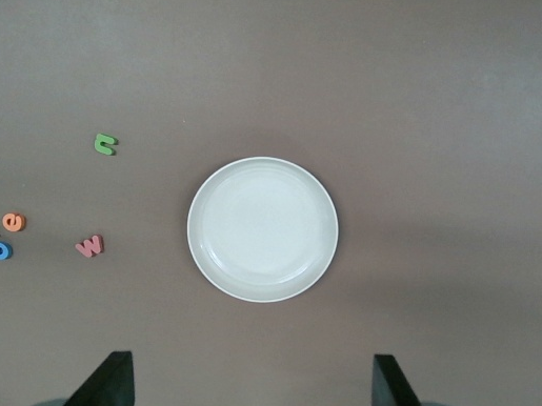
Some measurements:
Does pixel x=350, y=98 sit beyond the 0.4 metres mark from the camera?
yes
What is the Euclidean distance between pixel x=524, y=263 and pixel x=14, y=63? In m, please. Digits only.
0.729
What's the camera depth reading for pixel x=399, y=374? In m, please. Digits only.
0.125
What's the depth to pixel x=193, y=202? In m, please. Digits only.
0.529
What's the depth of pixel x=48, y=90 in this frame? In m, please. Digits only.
0.536
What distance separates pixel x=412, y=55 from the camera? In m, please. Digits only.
0.508
